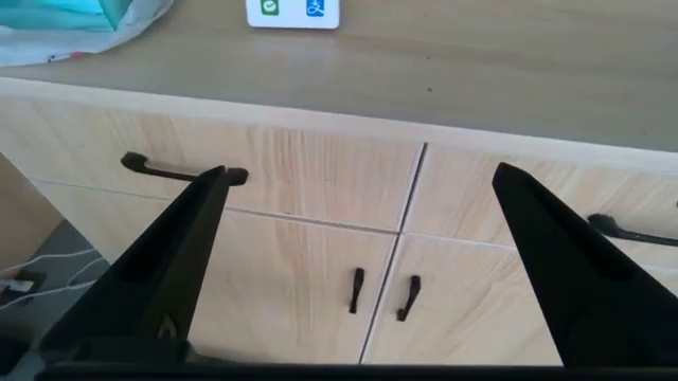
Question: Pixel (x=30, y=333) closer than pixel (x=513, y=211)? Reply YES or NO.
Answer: NO

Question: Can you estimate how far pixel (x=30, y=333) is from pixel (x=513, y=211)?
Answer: 137.4 centimeters

